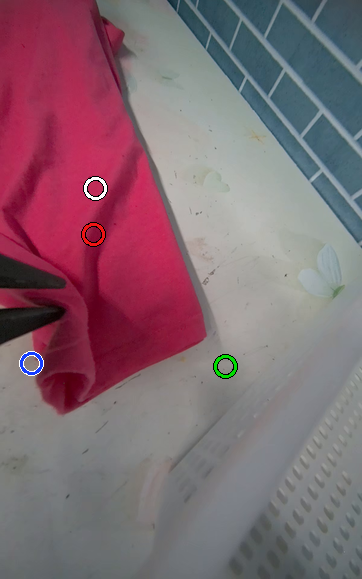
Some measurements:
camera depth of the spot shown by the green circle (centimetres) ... 17.3
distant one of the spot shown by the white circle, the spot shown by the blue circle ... spot shown by the white circle
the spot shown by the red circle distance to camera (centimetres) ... 16.9
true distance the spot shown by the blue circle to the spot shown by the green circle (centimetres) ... 13.6
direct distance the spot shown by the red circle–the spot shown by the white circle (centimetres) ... 4.8
